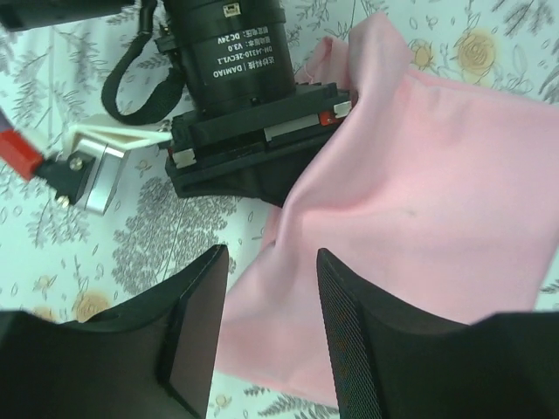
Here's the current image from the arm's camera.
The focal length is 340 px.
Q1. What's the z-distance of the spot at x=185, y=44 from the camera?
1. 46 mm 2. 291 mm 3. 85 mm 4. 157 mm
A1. 4

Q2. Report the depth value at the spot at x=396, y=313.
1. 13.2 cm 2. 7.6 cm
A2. 2

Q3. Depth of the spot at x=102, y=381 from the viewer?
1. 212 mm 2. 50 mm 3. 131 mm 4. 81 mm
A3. 2

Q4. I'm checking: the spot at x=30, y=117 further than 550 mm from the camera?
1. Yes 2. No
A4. 2

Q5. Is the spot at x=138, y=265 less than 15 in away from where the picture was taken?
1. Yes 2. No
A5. 1

